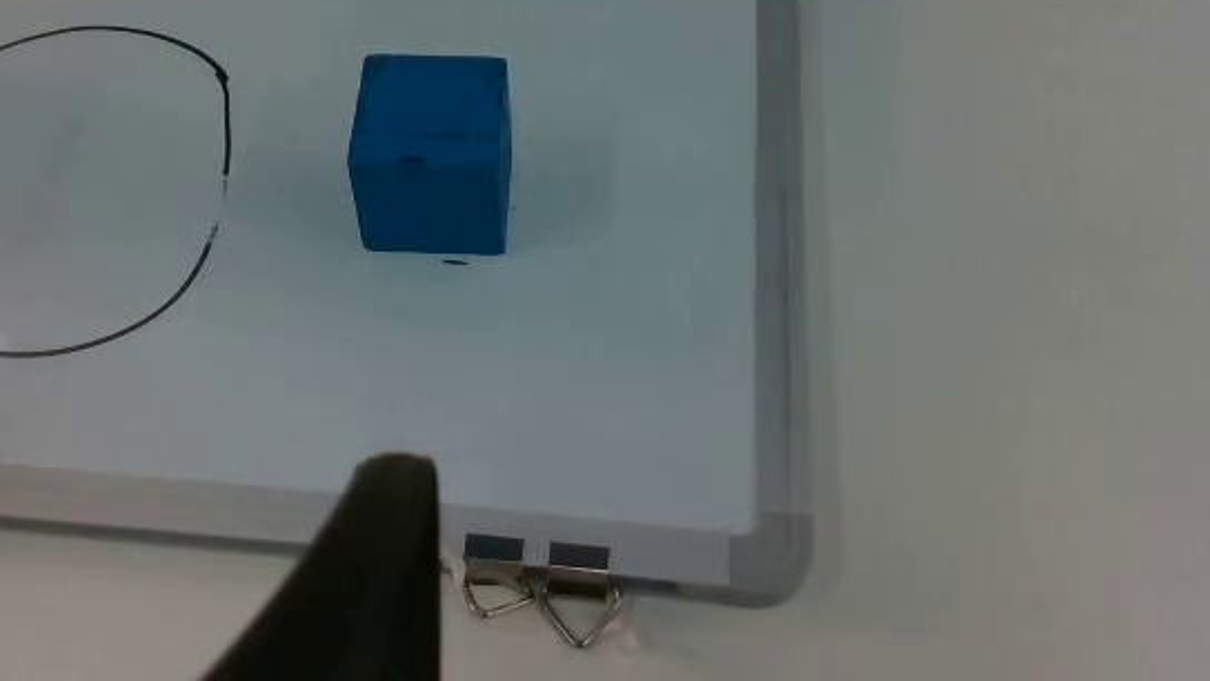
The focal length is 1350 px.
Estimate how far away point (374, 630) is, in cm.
8.8
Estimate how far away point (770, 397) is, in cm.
42.1
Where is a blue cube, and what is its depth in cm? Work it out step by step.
Position in the image: (432, 141)
Opposite edges: (425, 252), (433, 57)
Size in pixels = sqrt((433 - 425)^2 + (252 - 57)^2) = 195 px
Physical size ≈ 6.6 cm
Distance = focal length * physical size / size in pixels = 1350 * 6.6 / 195 = 45.7 cm
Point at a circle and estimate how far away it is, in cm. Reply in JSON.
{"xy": [32, 212], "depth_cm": 48.7}
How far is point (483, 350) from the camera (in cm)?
43.7
